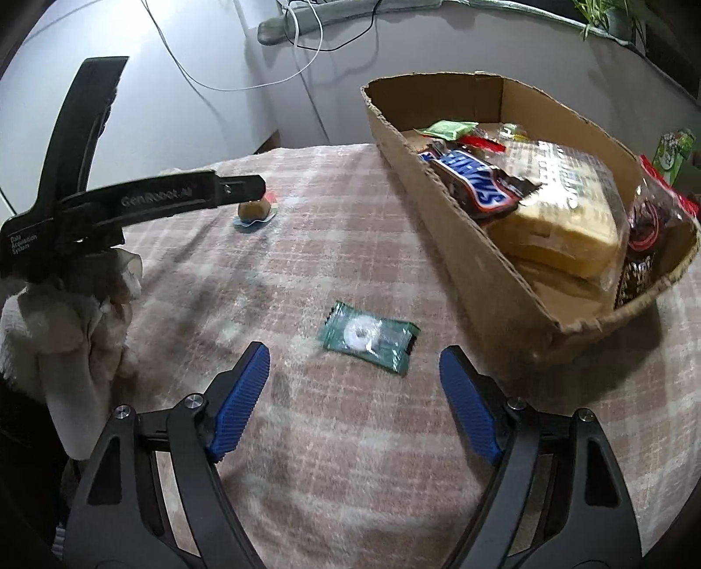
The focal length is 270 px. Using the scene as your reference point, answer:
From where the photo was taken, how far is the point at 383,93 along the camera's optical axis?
21.3cm

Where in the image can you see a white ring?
(369, 336)

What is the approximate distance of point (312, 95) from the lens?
55.4 cm

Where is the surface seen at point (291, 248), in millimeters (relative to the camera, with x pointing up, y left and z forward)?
(19, 41, 177)

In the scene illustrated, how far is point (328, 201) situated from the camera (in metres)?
0.199

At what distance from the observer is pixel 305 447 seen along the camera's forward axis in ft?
0.335

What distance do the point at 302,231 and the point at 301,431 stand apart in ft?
0.422

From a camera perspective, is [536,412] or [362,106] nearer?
[536,412]

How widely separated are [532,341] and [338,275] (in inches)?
4.42

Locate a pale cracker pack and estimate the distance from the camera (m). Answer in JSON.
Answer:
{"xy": [565, 205], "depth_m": 0.105}

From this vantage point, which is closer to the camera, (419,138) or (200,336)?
(200,336)

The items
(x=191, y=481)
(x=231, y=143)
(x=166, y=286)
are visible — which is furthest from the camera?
(x=231, y=143)

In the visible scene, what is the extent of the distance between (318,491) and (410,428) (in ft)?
0.163

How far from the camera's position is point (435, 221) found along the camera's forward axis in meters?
0.125

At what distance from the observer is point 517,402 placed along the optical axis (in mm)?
68

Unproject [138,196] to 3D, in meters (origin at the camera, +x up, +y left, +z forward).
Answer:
(0.032, 0.087, 0.081)

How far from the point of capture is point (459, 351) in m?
0.102

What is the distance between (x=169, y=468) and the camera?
96 mm

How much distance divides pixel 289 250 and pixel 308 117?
0.593 meters
